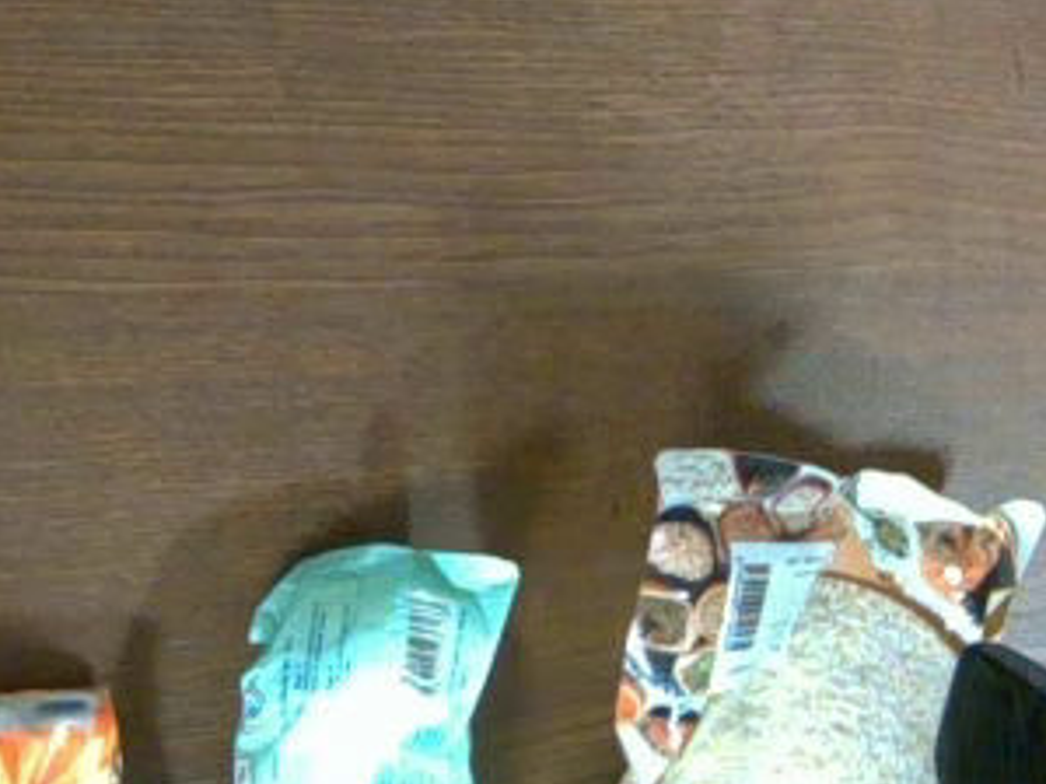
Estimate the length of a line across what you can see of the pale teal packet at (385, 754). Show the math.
Real span ~ 6.2 cm
Edges: (239, 734), (471, 766)
Span in the image = sqrt((471 - 239)**2 + (766 - 734)**2) = 234 px
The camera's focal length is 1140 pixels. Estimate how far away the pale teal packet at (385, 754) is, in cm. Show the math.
Distance from the camera = focal length * real span / span in the image = 1140 * 6.2 / 234 = 30.2 cm
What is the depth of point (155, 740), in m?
0.312
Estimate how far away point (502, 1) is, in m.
0.326
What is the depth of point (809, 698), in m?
0.330
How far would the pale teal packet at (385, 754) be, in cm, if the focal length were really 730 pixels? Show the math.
Distance from the camera = focal length * real span / span in the image = 730 * 6.2 / 234 = 19.3 cm
